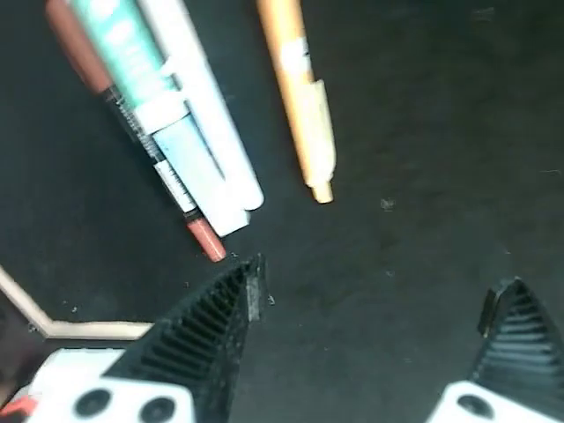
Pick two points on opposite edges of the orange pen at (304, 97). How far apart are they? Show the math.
Physical span ≈ 2.2 cm
Endpoints: (283, 103), (325, 92)
Apparent span = √((325 − 283)² + (103 − 92)²) = 43 px
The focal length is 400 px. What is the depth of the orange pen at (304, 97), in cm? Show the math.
Depth = focal length × physical span / apparent span = 400 × 2.2 / 43 = 20.5 cm
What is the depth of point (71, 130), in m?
0.208
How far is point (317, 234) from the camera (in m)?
0.227
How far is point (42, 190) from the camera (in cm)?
21.6
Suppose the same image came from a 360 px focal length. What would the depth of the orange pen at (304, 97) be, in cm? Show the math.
Depth = focal length × physical span / apparent span = 360 × 2.2 / 43 = 18.4 cm
